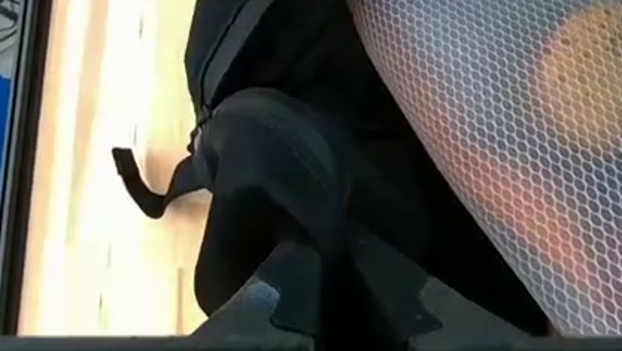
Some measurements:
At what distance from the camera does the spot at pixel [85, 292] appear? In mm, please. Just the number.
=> 388
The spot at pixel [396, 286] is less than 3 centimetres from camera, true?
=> Nope
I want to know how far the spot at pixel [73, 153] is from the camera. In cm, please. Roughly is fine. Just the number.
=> 41
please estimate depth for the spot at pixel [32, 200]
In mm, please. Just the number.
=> 432
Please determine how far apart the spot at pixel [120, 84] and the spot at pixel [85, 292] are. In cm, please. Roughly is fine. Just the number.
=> 17
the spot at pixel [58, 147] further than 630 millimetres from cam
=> Nope
